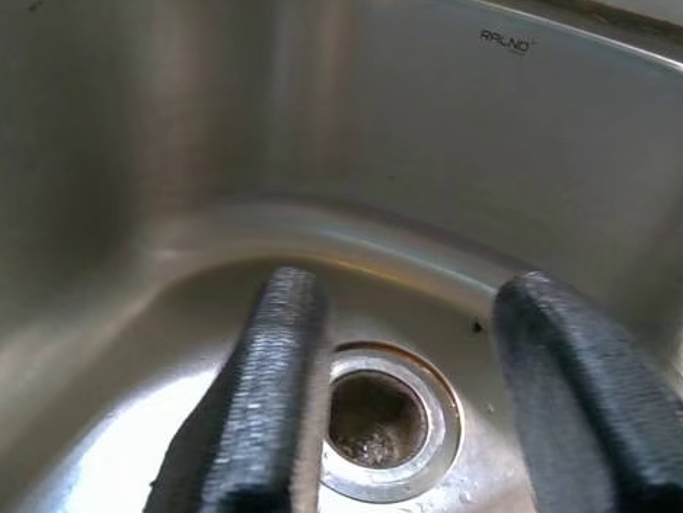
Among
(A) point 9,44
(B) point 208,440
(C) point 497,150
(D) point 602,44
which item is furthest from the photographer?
(C) point 497,150

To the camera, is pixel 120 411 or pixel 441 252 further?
pixel 441 252

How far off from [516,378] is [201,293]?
1.090ft

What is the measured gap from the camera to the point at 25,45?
268 millimetres

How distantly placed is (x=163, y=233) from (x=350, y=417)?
16.7 centimetres

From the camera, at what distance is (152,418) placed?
0.337 meters

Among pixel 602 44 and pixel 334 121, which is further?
pixel 334 121

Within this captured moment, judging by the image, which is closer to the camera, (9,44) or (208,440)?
(208,440)

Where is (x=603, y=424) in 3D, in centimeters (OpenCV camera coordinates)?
(2.8, 1.8, 6.3)

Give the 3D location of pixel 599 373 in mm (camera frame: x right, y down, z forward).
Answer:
(31, 14, 69)

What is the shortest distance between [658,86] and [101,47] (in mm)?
295

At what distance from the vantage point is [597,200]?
35.7 centimetres

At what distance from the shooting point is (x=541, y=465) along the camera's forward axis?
0.242ft

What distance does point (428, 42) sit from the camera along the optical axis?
0.348 metres

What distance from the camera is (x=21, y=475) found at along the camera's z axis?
304 millimetres

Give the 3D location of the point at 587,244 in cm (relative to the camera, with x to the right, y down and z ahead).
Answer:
(15.9, -0.8, 37.6)

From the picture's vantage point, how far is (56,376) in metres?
0.332

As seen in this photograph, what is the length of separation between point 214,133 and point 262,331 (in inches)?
12.59

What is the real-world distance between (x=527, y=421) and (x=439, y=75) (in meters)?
0.310

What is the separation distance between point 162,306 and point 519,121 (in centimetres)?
25.1

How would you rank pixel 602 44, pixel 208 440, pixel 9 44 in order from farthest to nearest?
pixel 602 44 → pixel 9 44 → pixel 208 440

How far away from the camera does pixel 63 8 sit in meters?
0.277

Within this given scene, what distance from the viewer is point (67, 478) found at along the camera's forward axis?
308 mm
